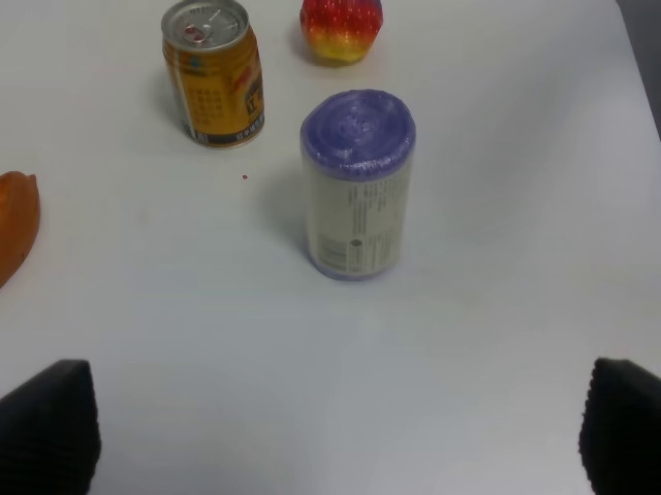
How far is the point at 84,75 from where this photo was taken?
0.503 m

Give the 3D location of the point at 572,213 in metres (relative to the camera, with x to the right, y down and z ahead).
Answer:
(0.159, -0.024, 0.407)

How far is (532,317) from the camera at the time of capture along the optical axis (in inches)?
14.33

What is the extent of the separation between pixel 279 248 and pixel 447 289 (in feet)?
0.357

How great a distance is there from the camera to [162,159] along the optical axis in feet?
1.467

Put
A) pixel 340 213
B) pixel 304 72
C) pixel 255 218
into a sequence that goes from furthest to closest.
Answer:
pixel 304 72 > pixel 255 218 > pixel 340 213

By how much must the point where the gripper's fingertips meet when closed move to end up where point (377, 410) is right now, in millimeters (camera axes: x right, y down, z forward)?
(22, 55, 214)

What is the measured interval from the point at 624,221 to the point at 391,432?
20.8cm

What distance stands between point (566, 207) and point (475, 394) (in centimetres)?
15.0

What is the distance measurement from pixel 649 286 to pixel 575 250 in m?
0.046

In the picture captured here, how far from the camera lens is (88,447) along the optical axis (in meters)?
0.114

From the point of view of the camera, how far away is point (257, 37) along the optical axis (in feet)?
1.730

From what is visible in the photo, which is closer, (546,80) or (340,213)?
(340,213)

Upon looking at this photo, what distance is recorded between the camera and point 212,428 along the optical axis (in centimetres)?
33.0

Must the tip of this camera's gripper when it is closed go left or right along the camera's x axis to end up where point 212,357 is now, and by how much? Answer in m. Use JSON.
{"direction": "left", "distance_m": 0.071}

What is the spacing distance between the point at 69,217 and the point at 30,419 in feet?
1.155

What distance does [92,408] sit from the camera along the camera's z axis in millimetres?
117

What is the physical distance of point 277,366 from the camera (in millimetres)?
350

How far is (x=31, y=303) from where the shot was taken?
380 millimetres

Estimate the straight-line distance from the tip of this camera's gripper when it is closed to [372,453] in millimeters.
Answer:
214

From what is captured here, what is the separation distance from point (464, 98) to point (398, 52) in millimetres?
75

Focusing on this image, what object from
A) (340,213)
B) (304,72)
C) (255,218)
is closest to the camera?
(340,213)

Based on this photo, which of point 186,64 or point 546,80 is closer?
point 186,64

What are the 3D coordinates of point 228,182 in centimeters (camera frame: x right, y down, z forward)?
(-6.9, -4.8, 43.3)

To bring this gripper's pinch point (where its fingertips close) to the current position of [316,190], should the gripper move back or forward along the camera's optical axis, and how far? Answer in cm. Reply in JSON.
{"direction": "forward", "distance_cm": 20.5}

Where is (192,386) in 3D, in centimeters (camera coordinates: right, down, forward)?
(-7.5, 7.5, 34.5)
